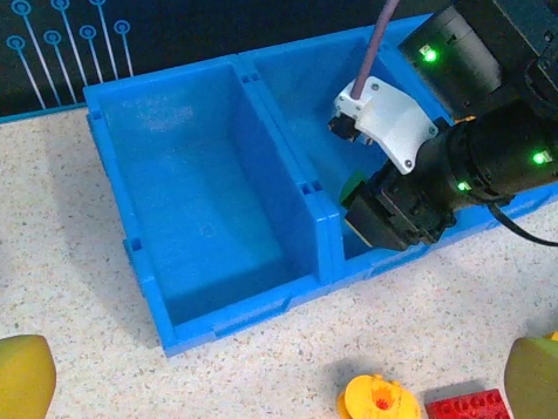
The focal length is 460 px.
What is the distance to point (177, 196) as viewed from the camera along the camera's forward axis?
19.20 inches

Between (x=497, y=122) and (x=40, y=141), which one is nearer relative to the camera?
(x=497, y=122)

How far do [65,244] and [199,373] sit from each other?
0.610 feet

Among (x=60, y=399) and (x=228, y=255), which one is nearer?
(x=60, y=399)

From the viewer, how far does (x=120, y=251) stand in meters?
0.453

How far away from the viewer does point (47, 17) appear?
0.457m

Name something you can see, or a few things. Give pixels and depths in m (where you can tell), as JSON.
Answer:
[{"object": "red brick", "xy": [470, 414], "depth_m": 0.393}, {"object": "green lego", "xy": [351, 186]}]

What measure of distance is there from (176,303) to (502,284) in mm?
334

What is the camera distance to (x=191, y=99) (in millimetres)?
462

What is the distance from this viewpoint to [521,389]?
90 mm

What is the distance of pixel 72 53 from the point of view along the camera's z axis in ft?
1.645

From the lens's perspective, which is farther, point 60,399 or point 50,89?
point 50,89

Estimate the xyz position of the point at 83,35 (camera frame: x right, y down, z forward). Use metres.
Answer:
(-0.215, -0.191, 0.488)

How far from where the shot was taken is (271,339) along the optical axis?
1.396 feet

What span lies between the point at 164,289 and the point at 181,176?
12.9 centimetres

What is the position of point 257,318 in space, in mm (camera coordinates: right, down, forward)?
(-19, 95, 403)

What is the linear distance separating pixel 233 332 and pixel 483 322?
249 mm

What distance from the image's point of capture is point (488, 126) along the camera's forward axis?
11.05 inches
